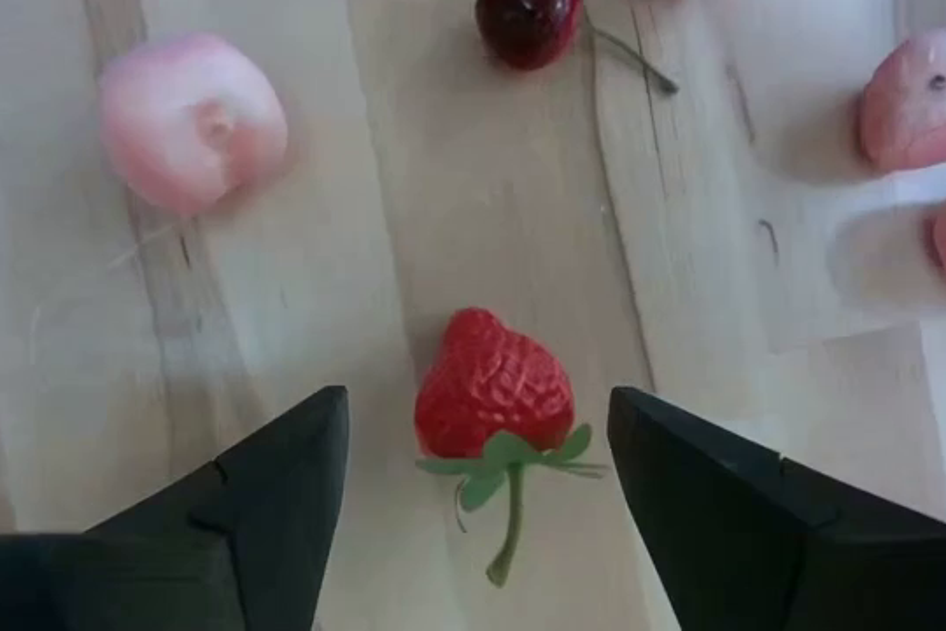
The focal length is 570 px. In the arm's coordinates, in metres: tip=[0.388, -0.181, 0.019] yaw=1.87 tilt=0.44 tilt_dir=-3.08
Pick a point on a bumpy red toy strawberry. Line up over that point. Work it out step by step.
Bumpy red toy strawberry: at (493, 386)
Spot straight below the gripper: (497, 413)
Error right in the picture ≈ -0.001 m
Error up in the picture ≈ 0.006 m
Picture right, in the arm's axes = (cos(yaw), sin(yaw)) = (cos(1.87), sin(1.87)) = (-0.295, 0.956)
Picture up, in the arm's axes = (-sin(yaw), cos(yaw)) = (-0.956, -0.295)
Move = error right × picture right + error up × picture up = -0.001 × (-0.295, 0.956) + 0.006 × (-0.956, -0.295) = (-0.005, -0.003) m
Goal = tip + move = (0.388, -0.181) + (-0.005, -0.003) = (0.383, -0.184) m
Length of the move = √((-0.005)² + (-0.003)²) = 0.006 m
Lined up before the move (within 0.02 m)? 0.006 < 0.02, so yes
